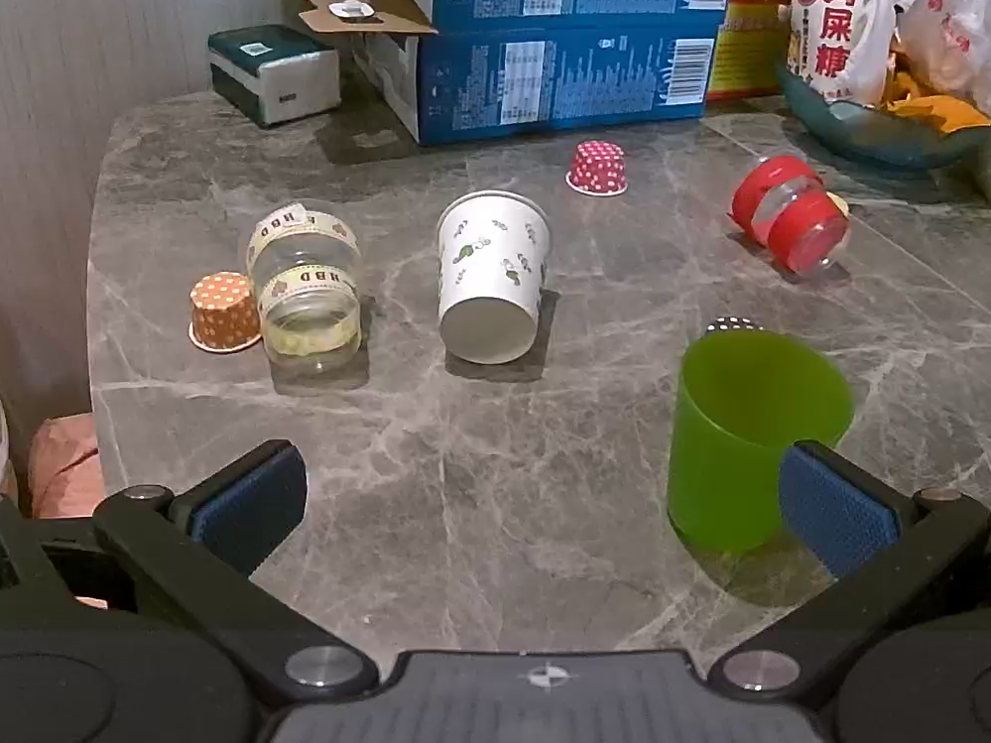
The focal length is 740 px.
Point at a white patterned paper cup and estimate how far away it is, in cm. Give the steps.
Location: (493, 239)
Endpoints: (494, 190), (494, 363)
Size in the image = 363 − 190 = 173 px
Real size ≈ 9.7 cm
Depth = focal length × real size ÷ size in the image = 740 × 9.7 ÷ 173 = 41.5 cm
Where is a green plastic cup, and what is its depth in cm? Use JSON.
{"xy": [752, 391], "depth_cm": 30.8}
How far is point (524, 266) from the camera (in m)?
0.391
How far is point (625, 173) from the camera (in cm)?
61.0
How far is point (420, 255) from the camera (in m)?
0.485
